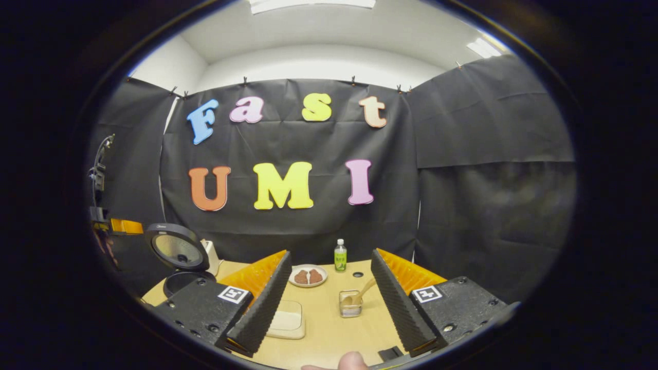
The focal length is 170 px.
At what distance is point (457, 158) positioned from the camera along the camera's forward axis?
73.9cm

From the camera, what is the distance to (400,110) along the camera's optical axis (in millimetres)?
1095

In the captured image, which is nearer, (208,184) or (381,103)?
(208,184)

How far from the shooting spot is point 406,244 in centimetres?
104.1

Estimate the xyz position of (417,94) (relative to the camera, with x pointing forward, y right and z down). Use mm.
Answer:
(994, 725, -875)

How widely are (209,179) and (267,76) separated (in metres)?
0.959

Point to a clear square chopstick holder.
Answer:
(351, 302)

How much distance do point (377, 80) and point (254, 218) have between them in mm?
1593

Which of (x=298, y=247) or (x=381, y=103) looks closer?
(x=298, y=247)

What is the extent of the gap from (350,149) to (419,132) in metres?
0.576

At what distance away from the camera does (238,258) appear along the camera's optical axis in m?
0.845

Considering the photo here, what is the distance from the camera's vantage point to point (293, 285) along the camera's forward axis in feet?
2.052

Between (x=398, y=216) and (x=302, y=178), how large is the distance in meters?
0.699

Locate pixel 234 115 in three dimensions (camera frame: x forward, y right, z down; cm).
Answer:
(86.3, -63.4, -55.2)

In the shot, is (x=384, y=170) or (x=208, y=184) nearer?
(x=208, y=184)

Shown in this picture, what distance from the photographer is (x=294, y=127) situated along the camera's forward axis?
96.7 centimetres

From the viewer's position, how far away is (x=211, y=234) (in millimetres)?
802

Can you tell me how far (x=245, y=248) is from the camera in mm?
861
